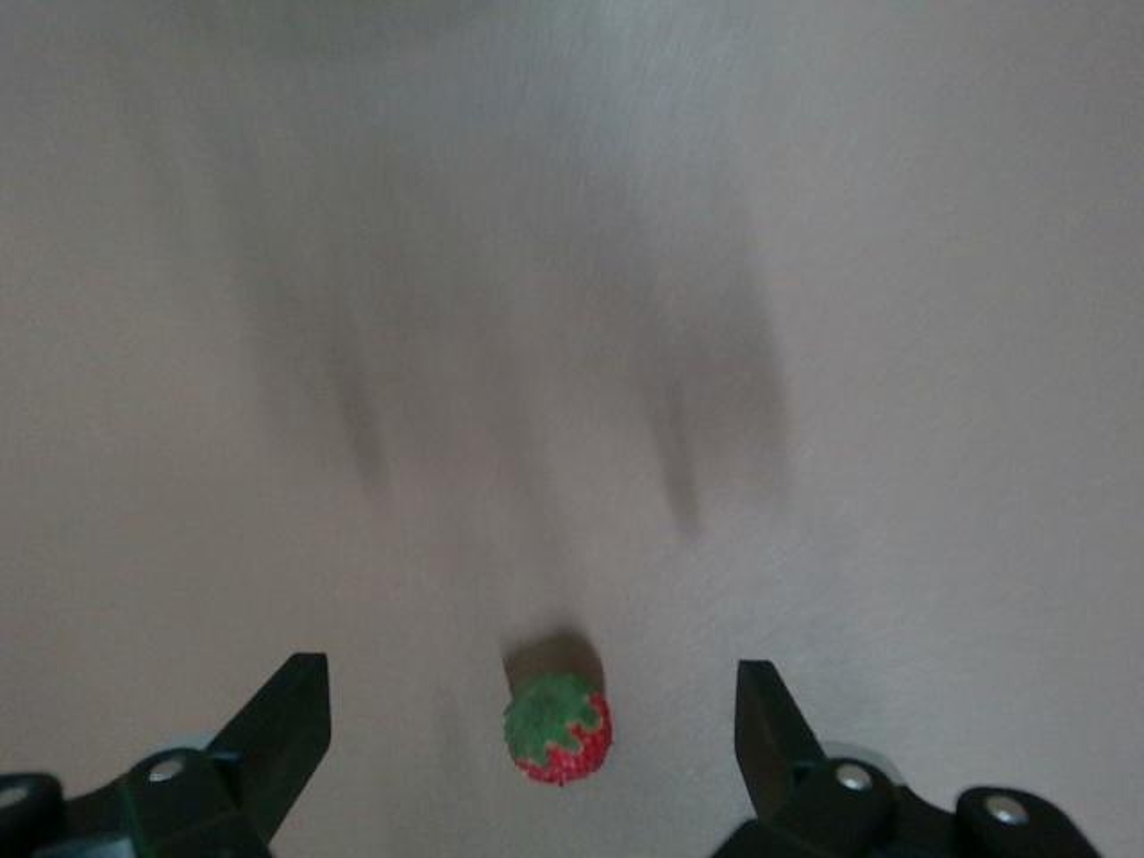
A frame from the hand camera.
Prompt: Tell me the distance from the viewpoint to the strawberry. Roughly is fine.
Response: 0.21 m

Prompt: Determine whether the strawberry is wider than 0.07 m.
Response: no

